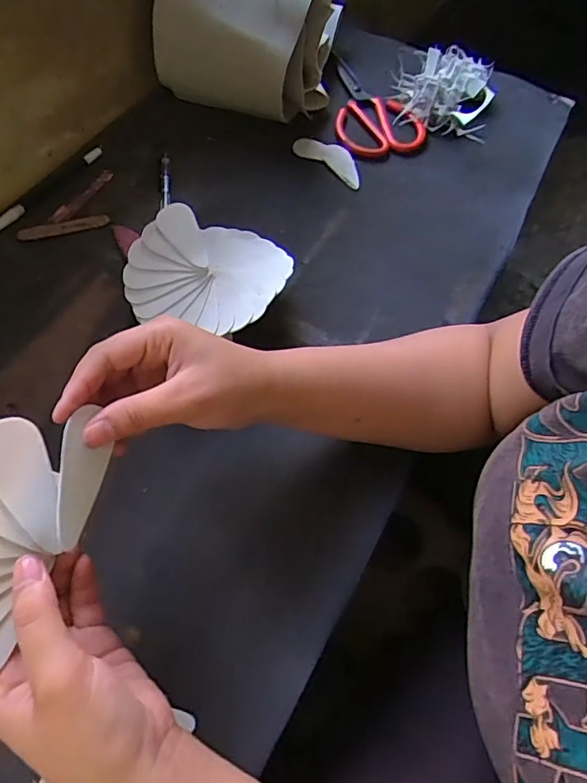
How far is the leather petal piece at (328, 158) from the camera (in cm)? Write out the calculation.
Edges: (293, 143), (360, 184)
Actual span ≈ 8.8 cm
Span in the image = √((360 − 293)² + (184 − 143)²) = 79 px
Focal length ≈ 540 px
Distance from the camera = focal length × actual span / span in the image = 540 × 8.8 / 79 = 60.2 cm
